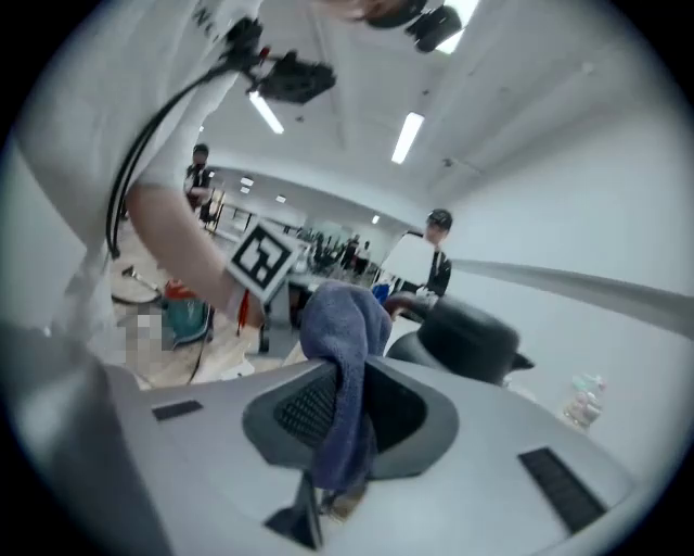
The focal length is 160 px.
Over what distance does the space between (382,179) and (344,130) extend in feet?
4.968

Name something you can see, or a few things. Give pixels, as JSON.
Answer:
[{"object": "cloth", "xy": [342, 327]}, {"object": "kettle", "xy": [467, 338]}]

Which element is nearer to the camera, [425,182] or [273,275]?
[273,275]

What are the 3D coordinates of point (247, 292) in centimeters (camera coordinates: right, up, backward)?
(-14.6, -2.4, -20.6)

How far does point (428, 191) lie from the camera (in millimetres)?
3817

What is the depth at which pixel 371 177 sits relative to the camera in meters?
3.871

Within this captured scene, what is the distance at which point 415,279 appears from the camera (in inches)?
24.51

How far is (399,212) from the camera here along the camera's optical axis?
13.083ft

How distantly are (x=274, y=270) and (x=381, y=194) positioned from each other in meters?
4.370

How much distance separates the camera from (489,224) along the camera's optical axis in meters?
1.867

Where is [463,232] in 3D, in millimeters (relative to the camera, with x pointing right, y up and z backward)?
(1939, 739, -2486)

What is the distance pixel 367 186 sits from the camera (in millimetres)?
3933

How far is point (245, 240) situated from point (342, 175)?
4502 mm

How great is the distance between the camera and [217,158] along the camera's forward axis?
136.04 inches

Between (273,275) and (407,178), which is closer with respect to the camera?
(273,275)

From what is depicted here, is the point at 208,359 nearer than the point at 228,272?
No

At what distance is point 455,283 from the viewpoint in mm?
2470

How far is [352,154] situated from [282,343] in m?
4.804
